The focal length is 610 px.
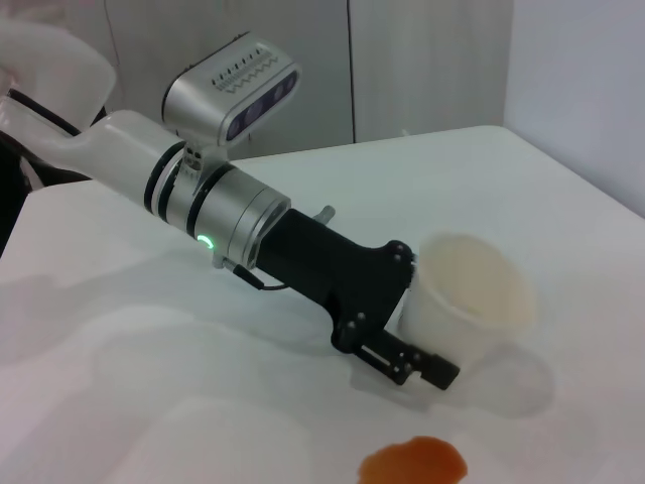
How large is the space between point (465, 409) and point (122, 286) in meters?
0.312

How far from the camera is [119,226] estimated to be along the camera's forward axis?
63.8cm

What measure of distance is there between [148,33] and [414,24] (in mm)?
830

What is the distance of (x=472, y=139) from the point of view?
0.814 m

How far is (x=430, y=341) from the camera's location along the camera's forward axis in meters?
0.390

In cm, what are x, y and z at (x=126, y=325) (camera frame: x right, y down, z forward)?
(-16.3, 6.6, 49.4)

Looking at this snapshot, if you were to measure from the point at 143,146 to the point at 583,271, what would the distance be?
38.1 cm

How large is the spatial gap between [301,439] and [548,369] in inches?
7.18

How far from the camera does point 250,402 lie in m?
0.415

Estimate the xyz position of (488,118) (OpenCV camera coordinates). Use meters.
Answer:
(0.281, -0.222, 1.087)

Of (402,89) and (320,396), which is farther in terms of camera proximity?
(402,89)

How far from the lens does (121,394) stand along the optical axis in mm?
426

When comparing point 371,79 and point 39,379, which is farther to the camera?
point 371,79

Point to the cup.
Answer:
(466,298)

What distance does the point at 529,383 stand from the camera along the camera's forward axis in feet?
1.390

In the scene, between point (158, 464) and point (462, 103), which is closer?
point (158, 464)

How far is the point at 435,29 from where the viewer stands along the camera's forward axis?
3.941 ft

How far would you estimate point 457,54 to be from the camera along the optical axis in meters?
1.141
